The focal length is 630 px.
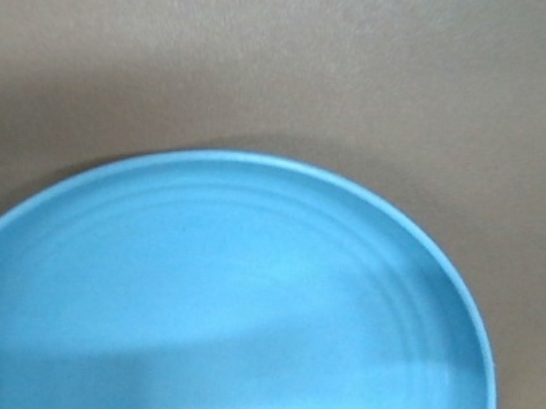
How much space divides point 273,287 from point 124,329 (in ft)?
0.169

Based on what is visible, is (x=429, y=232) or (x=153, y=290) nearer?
(x=153, y=290)

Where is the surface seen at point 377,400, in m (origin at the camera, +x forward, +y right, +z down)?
(0.225, 0.037, 0.071)

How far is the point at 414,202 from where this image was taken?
219 millimetres

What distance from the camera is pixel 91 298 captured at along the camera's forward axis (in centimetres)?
19.8

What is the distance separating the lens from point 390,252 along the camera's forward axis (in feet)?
0.670

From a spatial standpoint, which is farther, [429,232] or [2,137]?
[429,232]

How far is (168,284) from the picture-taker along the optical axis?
20.3 cm

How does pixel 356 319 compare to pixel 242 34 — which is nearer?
pixel 242 34

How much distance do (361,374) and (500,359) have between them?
58 mm

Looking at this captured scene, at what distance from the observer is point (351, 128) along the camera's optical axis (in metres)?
0.209

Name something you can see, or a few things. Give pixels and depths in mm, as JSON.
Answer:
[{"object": "blue plate", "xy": [187, 274], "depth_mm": 203}]

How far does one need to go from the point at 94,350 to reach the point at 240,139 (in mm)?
85

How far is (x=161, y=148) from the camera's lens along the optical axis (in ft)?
0.653

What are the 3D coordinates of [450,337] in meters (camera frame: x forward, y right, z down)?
(0.214, 0.060, 0.045)

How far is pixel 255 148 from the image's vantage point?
8.05 inches

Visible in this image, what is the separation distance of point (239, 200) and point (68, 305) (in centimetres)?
6.5

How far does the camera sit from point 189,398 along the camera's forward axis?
0.214 m
